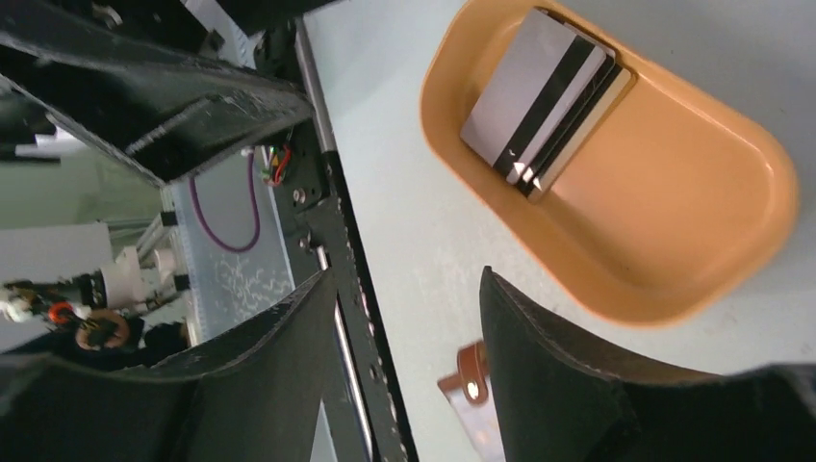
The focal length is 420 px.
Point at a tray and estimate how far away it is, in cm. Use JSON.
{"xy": [661, 220], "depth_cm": 20.9}
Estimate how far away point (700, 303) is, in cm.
16.4
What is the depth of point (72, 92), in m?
0.15
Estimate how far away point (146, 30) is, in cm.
20.3
